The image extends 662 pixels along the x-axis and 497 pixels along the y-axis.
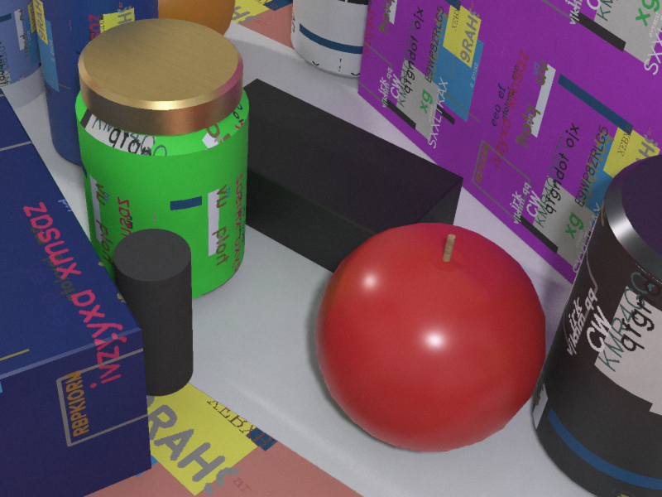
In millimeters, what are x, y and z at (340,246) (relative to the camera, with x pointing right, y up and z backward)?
(4, 1, -412)

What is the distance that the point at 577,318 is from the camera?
0.325 metres

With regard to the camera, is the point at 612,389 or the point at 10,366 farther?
the point at 612,389

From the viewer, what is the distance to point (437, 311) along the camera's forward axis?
314 millimetres

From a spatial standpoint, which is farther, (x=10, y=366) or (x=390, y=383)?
(x=390, y=383)

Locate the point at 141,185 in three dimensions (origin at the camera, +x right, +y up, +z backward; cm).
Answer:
(-6.9, 2.3, -35.5)

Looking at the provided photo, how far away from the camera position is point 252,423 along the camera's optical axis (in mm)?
363

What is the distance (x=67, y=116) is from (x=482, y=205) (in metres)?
0.197

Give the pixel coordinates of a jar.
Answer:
(165, 142)

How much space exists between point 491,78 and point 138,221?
169 mm

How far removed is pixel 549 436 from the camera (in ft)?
1.165

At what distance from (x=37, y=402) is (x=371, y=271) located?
114 mm

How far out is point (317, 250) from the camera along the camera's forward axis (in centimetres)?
42.2

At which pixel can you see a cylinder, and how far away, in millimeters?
[159,304], 335 millimeters

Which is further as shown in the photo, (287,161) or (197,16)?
(197,16)

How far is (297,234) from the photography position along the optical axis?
424 millimetres

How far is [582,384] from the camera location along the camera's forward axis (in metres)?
0.328

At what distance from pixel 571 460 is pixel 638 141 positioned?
0.122 metres

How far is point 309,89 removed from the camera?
1.731 feet
